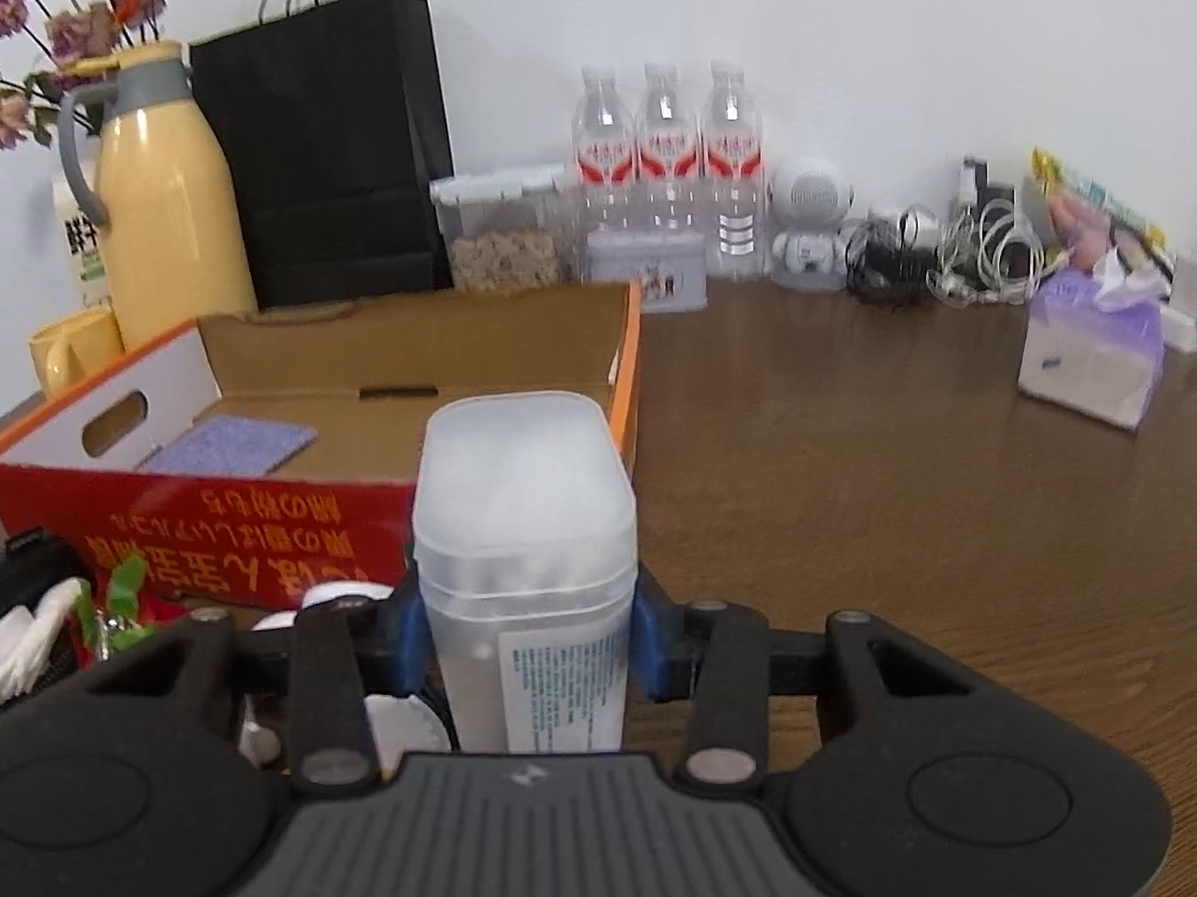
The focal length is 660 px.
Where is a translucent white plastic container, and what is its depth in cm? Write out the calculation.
Location: (522, 508)
Opposite edges: (420, 575), (636, 570)
Apparent size = √((636 − 420)² + (575 − 570)²) = 216 px
True size ≈ 3.5 cm
Depth = focal length × true size / apparent size = 660 × 3.5 / 216 = 10.7 cm
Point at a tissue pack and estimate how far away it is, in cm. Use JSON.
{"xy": [1096, 360], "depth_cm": 29.8}
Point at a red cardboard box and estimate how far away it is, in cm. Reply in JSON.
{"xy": [360, 373], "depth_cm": 44.4}
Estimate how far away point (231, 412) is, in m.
0.448
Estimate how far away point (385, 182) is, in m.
0.566
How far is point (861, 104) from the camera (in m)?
0.565
